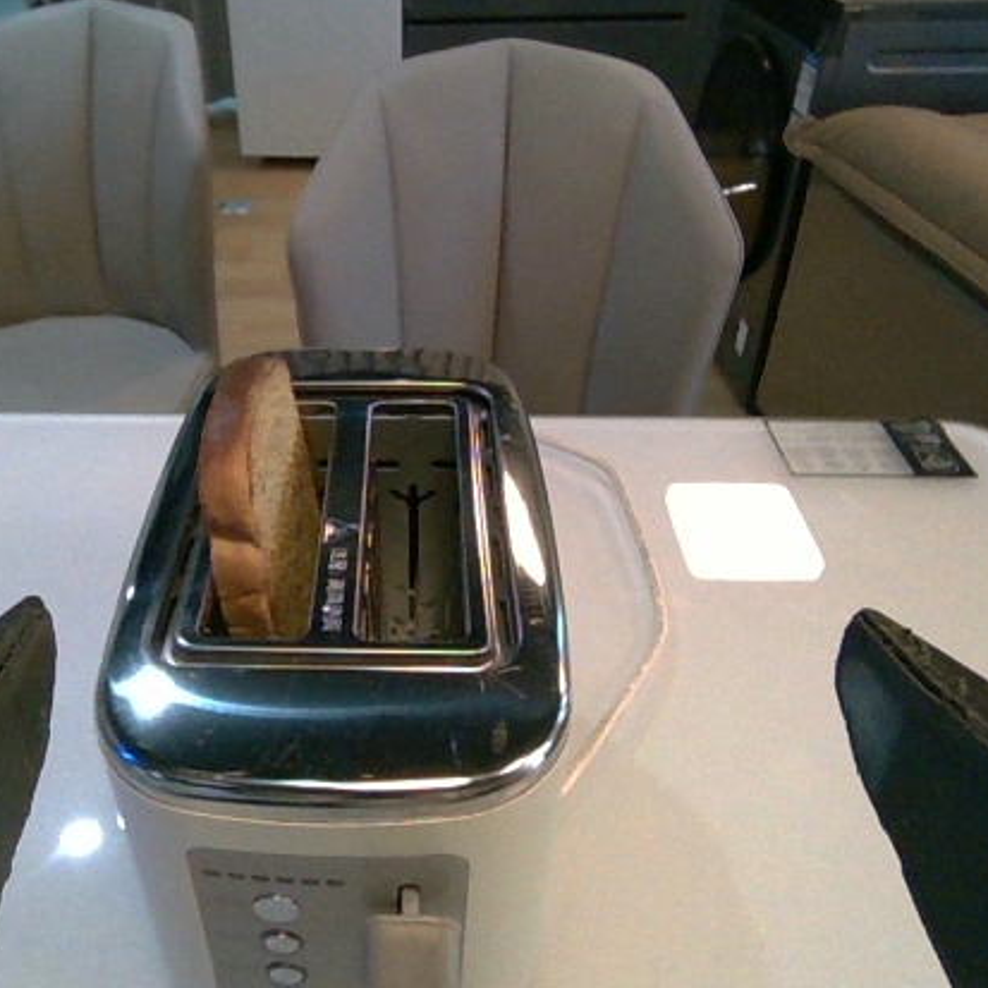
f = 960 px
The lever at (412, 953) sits 25.1 centimetres from the gripper's fingertips.
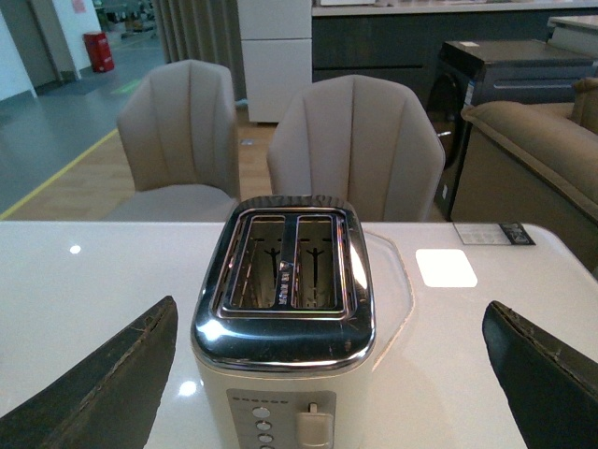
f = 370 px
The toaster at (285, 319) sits 20.3 centimetres from the gripper's fingertips.
